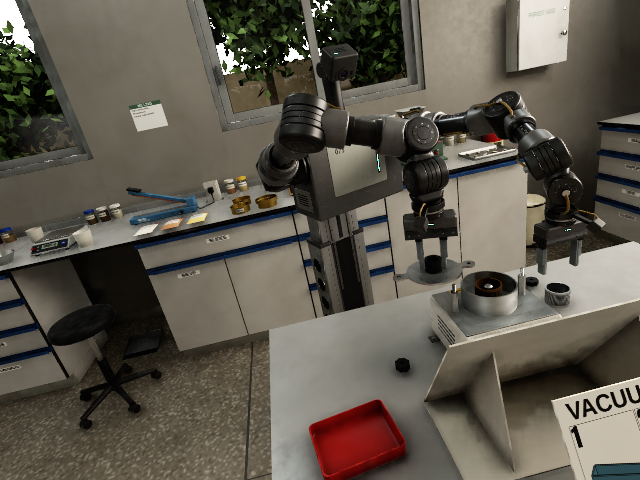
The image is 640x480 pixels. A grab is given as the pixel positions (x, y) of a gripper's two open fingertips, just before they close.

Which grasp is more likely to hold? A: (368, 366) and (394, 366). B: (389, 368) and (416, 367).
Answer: B

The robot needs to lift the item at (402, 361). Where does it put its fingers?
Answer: [[391, 369], [414, 367]]

